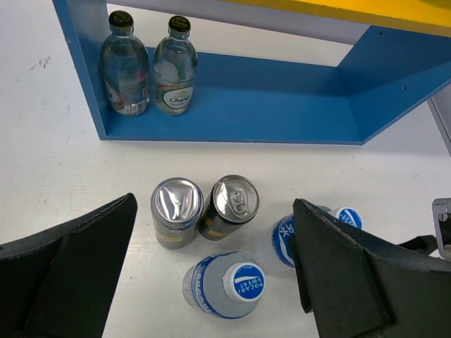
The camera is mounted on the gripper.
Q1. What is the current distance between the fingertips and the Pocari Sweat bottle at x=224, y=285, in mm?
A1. Approx. 108 mm.

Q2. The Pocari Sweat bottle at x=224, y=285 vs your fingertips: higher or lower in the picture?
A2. Lower.

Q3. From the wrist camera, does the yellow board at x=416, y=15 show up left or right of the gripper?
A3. Right.

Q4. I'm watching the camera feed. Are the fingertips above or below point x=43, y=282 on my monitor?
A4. Above.

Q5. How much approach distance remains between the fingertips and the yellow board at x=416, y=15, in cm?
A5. Approx. 24.5 cm.

